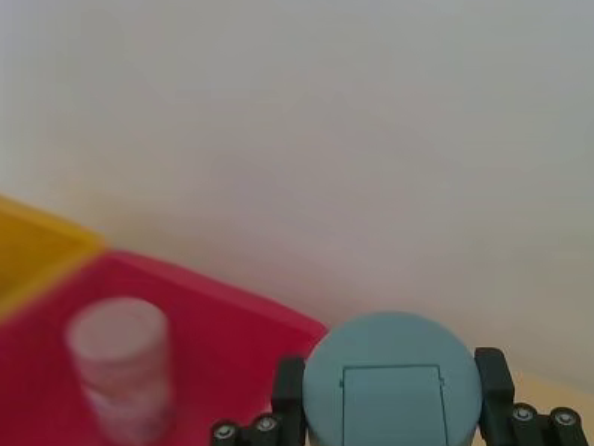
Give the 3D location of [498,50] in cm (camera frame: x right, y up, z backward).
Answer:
(10.4, 8.9, -29.7)

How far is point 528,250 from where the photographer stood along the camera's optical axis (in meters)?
0.342

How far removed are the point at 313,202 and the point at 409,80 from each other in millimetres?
115

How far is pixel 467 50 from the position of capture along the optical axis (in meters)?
0.305

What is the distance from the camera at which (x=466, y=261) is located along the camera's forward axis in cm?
36.8

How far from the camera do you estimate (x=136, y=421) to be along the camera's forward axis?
1.123 ft

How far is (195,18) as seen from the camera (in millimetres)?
387

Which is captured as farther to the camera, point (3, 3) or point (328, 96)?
point (3, 3)

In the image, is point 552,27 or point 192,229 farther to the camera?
point 192,229

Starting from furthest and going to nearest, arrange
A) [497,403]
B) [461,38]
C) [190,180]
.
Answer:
[190,180], [461,38], [497,403]

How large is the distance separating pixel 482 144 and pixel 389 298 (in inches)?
5.41

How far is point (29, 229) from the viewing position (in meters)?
0.446

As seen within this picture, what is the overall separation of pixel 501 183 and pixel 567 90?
6.5 centimetres

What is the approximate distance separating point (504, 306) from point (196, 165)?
24.1 cm

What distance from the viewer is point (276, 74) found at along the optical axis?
1.234 feet

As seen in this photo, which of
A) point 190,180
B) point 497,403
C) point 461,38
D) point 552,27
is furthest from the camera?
point 190,180

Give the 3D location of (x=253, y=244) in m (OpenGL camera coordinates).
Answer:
(-0.032, -0.017, -0.455)

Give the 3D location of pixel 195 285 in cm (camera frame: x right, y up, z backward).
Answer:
(-6.3, -4.0, -38.2)

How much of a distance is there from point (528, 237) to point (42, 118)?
393mm

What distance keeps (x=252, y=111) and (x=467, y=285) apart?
7.19 inches

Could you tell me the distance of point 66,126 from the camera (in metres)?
0.498

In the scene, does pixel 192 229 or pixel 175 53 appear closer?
pixel 175 53

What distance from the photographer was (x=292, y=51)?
36.3 cm
